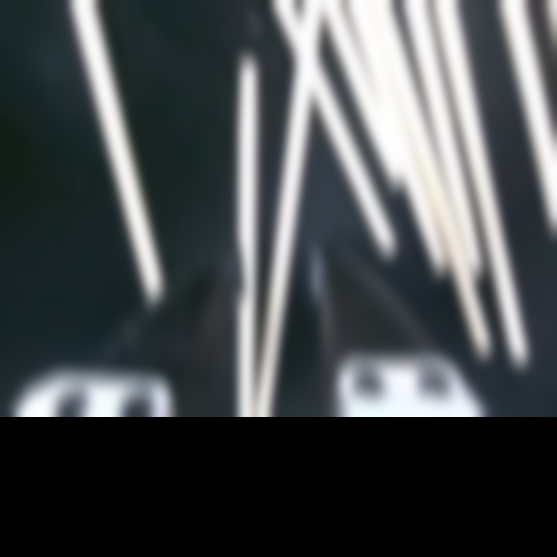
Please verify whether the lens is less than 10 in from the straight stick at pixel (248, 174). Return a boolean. True
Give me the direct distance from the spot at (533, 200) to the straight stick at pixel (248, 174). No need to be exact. 4 in
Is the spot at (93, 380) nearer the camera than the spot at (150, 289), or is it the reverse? The spot at (93, 380)
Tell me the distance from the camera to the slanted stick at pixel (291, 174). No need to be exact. 5 in
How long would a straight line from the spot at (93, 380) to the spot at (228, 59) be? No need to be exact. 4 in
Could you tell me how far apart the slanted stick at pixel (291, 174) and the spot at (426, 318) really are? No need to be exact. 3 in
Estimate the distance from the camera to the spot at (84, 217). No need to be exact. 5 in
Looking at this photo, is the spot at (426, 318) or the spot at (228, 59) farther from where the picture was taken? The spot at (426, 318)
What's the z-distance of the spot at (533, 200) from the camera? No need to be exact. 5 in
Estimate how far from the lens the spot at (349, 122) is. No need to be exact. 5 in
